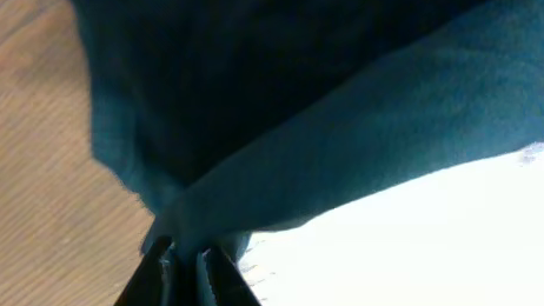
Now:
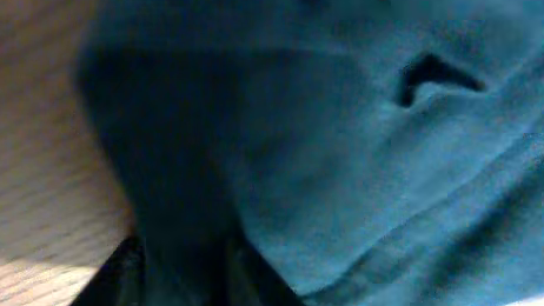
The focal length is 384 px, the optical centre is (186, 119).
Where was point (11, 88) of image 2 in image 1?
[29, 94]
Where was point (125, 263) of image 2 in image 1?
on the gripper
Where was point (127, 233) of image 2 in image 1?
on the gripper
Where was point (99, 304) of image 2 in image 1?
on the gripper
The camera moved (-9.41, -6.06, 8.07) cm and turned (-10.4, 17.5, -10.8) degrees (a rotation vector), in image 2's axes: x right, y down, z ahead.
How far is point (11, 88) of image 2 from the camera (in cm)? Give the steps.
Same point in image 1: (29, 94)
Lens distortion: small
Corrected for the turn = (29, 94) rotated by (10.4, -17.5, 10.8) degrees = (-126, -40)
Parallax in x = -126 - 11 = -137 px
Pixels from centre = -126 - 186 = -312 px
Depth = (focal length · move right - pixels from centre · move ahead) / parallax = (384 · (-9.41) - (-312) · 8.07) / (-137) = (-3613.44 - (-2517.84)) / (-137) = -1095.6 / (-137) = 8.0 cm
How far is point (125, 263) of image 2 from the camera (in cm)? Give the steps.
Same point in image 1: it moves with the camera, so can't triangulate
Depth by eye ≈ 7.6 cm
